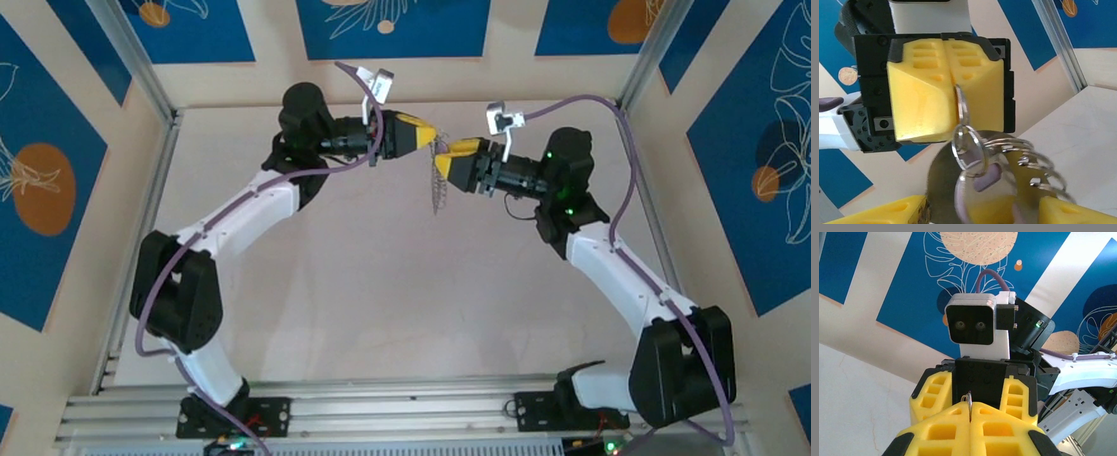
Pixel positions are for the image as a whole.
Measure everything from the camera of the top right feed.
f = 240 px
How far back from the lens is the surface at column 1079, row 39? Give it in cm. 74 centimetres.
depth of the surface at column 903, row 179
Give it in cm. 80 centimetres.
Which one's nearer, the surface at column 1096, row 166 or the surface at column 997, row 98? The surface at column 997, row 98.
